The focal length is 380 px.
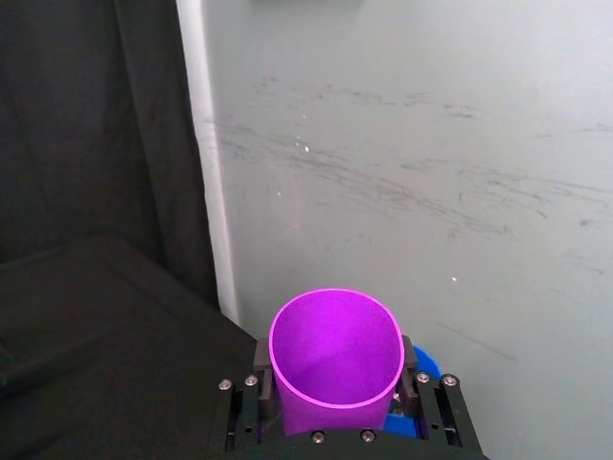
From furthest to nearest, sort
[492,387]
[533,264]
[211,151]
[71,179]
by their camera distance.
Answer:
[211,151] > [71,179] > [492,387] > [533,264]

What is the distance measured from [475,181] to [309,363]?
0.412m

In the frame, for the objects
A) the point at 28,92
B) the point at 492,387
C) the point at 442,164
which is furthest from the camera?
the point at 28,92

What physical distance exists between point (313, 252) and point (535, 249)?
0.423 meters

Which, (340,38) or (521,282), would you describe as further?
(340,38)

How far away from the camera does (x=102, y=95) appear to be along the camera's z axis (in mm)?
709

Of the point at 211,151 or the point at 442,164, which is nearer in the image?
the point at 442,164

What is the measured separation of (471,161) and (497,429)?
16.94 inches

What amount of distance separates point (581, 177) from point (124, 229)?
0.817m

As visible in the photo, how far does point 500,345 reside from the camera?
546 millimetres

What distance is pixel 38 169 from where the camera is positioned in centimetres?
68.8

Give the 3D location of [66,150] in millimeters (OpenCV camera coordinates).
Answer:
(-450, -150, 703)

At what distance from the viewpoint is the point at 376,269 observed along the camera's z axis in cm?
67.8

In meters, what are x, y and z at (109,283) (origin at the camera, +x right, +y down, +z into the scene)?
(-0.329, 0.088, 0.628)

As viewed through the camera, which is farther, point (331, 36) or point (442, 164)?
point (331, 36)

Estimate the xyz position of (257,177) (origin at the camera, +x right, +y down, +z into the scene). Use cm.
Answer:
(-11.1, -12.0, 86.0)

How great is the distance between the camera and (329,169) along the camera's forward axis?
0.687 metres

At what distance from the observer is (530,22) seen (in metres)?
0.402

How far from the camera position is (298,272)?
857 millimetres

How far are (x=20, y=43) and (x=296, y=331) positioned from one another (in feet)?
2.400

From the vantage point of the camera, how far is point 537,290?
48.3 cm

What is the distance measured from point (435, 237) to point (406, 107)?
7.68 inches

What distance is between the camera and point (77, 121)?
69.6cm
